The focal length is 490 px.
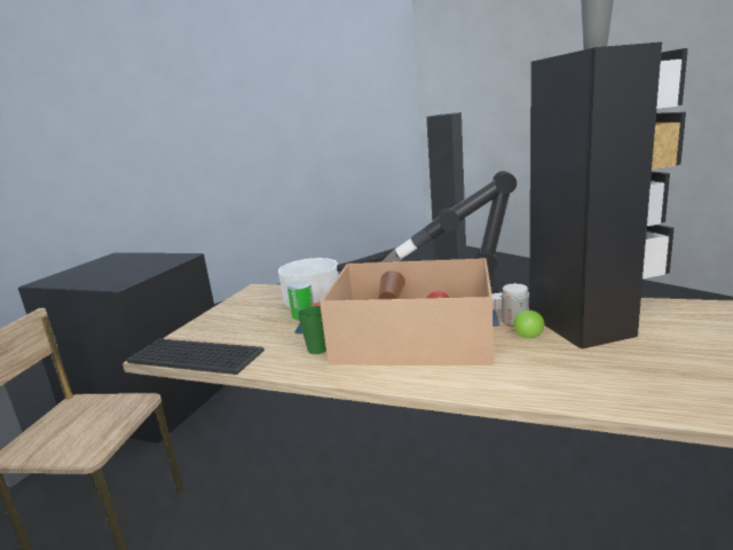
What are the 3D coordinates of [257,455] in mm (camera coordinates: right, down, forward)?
(-503, 830, 2271)

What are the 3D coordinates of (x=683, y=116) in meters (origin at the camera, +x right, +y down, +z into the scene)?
(0.702, -0.351, 1.093)

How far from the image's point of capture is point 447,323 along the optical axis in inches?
44.87

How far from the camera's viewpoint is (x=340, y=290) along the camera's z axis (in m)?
1.355

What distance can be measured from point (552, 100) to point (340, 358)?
78.6cm

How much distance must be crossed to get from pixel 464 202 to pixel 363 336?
0.532 m

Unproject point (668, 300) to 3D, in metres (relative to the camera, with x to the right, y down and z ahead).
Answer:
(0.858, 0.073, 1.402)

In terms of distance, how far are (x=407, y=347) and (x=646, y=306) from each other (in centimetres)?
72.0

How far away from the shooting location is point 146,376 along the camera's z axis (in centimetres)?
234.3

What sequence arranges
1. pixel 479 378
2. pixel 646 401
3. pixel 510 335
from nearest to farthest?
pixel 646 401, pixel 479 378, pixel 510 335

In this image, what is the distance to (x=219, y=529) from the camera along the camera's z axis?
1.872 metres

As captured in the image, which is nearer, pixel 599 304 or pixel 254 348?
pixel 599 304

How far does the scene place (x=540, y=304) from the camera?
4.370 feet

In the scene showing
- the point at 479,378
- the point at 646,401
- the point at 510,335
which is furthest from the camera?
the point at 510,335

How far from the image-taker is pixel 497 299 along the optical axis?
1.445 m

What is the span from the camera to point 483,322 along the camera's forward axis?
1.123 meters

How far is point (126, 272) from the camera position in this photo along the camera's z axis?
2482 millimetres

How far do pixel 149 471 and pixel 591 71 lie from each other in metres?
2.302

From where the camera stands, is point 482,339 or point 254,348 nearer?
point 482,339

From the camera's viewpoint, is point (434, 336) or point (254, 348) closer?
point (434, 336)

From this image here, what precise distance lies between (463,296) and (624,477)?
3.768 feet

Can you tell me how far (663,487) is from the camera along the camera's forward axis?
73.18 inches

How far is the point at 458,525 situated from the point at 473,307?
1.071m
